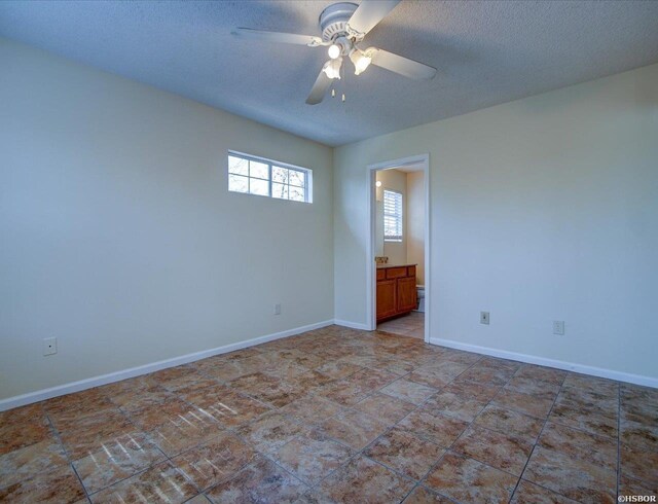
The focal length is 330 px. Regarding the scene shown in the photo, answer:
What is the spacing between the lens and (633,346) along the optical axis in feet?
8.75

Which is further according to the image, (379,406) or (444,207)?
(444,207)

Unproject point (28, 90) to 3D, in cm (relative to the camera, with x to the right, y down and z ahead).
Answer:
(-215, -116, 235)

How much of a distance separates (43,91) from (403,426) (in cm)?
344

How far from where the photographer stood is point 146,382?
2.73 metres

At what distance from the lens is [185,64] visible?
256 centimetres

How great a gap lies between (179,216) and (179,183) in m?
0.32

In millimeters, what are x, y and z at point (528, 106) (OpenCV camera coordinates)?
(1915, -1393, 3143)

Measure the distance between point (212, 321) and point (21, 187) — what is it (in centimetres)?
187

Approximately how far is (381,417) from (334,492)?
2.42 feet

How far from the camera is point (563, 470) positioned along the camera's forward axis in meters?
1.62

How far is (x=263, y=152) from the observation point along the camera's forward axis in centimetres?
388

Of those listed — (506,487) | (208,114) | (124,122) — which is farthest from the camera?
(208,114)

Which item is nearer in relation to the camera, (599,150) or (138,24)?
(138,24)

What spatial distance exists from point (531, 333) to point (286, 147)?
340 centimetres

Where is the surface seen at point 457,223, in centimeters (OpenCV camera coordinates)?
(142, -31, 365)

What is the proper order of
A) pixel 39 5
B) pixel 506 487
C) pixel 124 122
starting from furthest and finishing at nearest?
pixel 124 122 → pixel 39 5 → pixel 506 487

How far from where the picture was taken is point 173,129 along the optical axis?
309 centimetres

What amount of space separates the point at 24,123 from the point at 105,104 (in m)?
0.57

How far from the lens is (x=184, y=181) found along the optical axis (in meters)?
3.19

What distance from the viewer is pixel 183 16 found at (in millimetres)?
2035

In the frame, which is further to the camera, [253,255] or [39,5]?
[253,255]

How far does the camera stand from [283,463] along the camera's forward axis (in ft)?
5.57
